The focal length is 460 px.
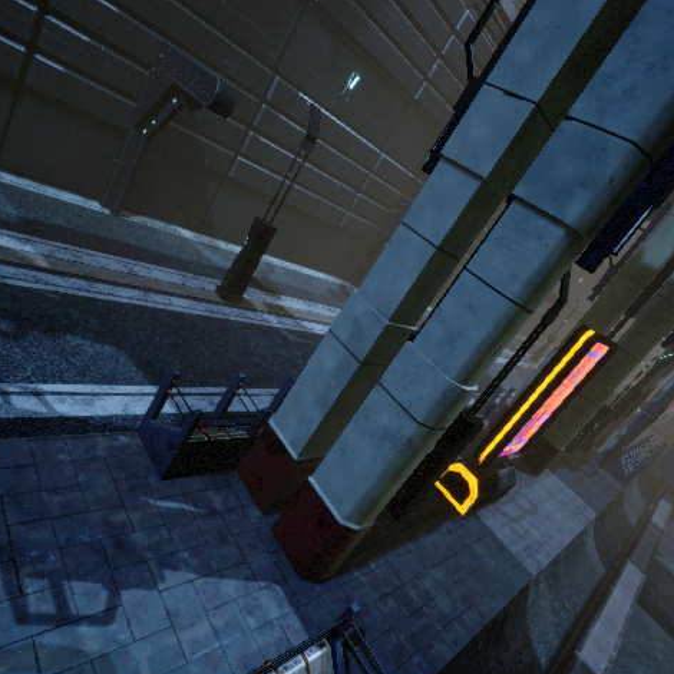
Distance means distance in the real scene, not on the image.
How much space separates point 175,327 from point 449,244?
23.0ft

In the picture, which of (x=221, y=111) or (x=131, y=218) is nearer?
(x=221, y=111)

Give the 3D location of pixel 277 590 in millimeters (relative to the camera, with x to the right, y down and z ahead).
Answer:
(-784, 3385, 6125)

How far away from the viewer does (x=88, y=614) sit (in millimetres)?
4747

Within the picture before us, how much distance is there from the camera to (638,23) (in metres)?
4.33

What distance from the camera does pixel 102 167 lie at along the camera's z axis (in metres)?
13.9

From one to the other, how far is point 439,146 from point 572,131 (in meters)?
1.77

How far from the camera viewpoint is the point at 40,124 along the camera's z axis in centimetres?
1243

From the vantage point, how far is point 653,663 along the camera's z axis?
444 inches

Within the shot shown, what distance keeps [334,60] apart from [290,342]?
10.1 metres

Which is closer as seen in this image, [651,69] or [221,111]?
[651,69]

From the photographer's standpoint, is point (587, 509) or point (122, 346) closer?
point (122, 346)

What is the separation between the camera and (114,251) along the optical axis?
1202 cm

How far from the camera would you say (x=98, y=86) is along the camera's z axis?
12.5 metres

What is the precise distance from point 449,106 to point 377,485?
63.1 feet

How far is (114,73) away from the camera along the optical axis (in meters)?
12.5

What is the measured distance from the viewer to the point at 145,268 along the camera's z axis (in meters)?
12.2

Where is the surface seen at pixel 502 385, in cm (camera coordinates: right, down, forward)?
(837, 242, 2274)

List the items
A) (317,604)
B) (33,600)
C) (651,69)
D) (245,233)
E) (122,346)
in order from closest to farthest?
(651,69) < (33,600) < (317,604) < (122,346) < (245,233)

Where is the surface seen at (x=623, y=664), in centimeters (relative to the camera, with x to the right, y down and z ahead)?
(683, 781, 1058)

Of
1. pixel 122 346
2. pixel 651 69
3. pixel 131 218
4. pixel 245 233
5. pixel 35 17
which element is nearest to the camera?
pixel 651 69

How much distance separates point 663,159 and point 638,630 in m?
13.6

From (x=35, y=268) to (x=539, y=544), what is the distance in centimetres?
1289
